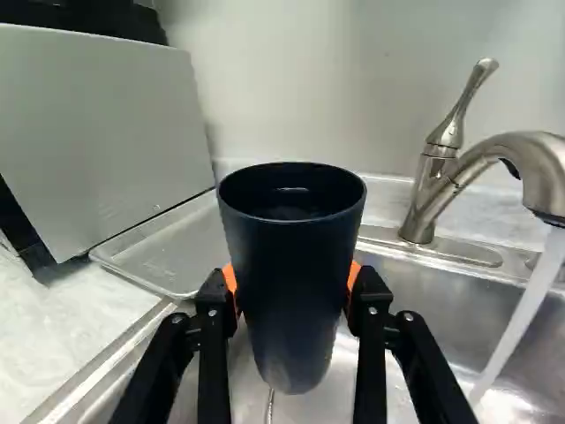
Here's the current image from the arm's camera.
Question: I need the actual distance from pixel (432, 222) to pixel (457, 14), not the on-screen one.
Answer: 32.0 cm

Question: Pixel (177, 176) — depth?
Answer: 45.8 cm

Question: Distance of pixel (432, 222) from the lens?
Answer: 33.2 cm

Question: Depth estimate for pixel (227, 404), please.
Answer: 8.2 cm

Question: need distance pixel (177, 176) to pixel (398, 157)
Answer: 46.8 cm

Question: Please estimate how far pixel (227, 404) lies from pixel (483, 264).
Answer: 41.6 cm

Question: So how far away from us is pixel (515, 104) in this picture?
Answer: 32.7 cm

